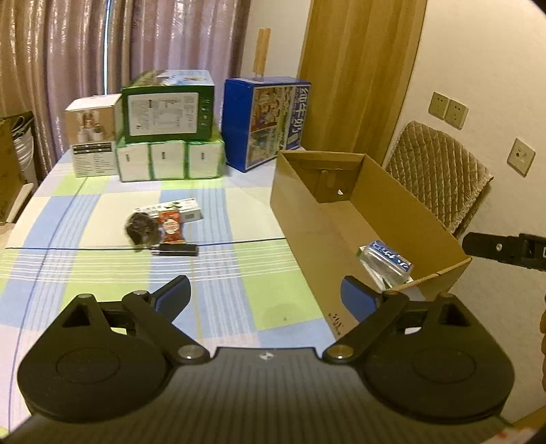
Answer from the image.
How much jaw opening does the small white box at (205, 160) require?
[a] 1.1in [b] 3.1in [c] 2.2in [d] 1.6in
[b]
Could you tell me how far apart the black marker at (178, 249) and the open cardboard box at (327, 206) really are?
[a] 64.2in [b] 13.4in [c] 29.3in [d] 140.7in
[b]
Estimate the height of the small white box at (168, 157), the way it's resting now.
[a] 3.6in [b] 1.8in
[a]
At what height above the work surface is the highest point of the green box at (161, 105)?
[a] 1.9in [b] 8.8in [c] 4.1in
[b]
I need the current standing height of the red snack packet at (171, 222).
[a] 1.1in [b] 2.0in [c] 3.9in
[a]
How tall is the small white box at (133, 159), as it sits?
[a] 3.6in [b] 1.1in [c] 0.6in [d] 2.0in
[a]
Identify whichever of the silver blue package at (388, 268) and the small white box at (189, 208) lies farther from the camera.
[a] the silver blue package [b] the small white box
[b]
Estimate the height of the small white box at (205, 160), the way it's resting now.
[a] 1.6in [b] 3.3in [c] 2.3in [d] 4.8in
[b]
